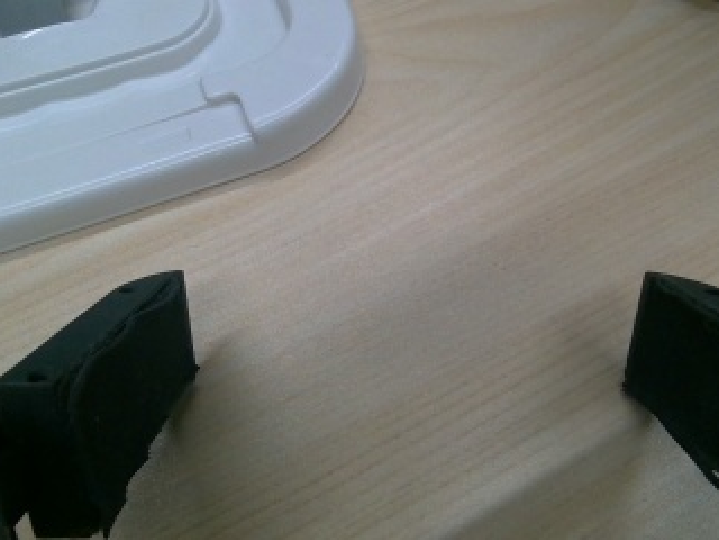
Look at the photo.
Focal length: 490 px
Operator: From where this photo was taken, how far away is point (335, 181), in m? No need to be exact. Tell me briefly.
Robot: Point (335, 181) sits 0.12 meters from the camera.
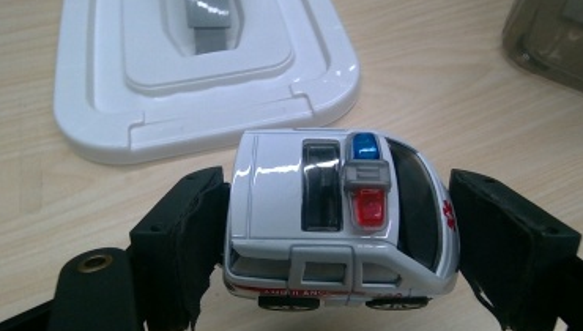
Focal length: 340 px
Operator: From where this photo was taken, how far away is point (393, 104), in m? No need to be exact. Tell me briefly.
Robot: Point (393, 104) sits 0.20 meters from the camera.
